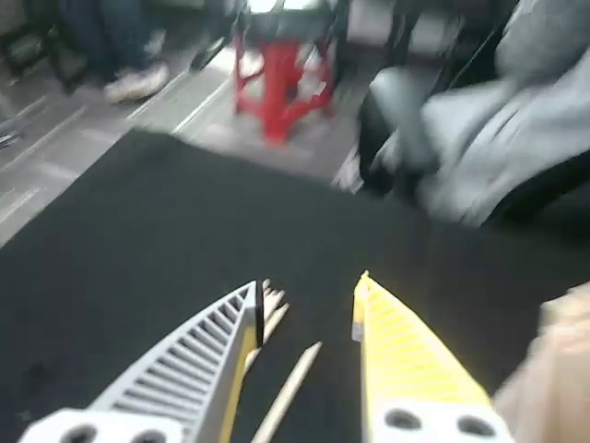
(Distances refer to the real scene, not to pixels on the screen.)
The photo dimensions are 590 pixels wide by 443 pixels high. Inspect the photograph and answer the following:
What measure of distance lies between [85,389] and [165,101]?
1512 mm

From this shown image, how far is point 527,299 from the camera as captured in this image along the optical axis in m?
0.354

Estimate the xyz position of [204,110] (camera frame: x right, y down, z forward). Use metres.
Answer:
(-0.315, -0.415, 1.636)

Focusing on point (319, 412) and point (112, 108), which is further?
point (112, 108)

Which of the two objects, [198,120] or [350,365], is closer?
[350,365]

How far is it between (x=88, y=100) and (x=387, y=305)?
186.0cm

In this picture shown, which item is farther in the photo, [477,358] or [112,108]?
[112,108]

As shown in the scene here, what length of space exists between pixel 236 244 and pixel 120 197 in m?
0.149

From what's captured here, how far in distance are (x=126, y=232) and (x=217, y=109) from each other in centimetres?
128.8

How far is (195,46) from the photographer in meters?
1.923

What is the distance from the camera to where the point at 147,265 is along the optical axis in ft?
1.315

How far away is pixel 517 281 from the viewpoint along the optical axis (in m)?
0.365

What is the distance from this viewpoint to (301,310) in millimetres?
361

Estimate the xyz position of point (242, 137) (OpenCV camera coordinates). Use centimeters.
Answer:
(-15.3, -28.7, 152.8)

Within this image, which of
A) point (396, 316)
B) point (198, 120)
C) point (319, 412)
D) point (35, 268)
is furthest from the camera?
point (198, 120)

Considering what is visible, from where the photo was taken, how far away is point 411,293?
0.364 meters

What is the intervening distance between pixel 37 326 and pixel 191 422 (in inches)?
14.15

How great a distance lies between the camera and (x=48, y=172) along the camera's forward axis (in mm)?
1467

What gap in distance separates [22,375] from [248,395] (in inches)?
7.43

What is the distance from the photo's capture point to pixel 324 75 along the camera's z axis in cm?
159.6

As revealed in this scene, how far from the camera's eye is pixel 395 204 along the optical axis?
0.426m

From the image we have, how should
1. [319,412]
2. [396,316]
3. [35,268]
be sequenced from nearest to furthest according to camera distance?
[396,316] < [319,412] < [35,268]

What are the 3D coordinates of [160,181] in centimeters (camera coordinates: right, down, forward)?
(-13.8, -3.9, 46.7)
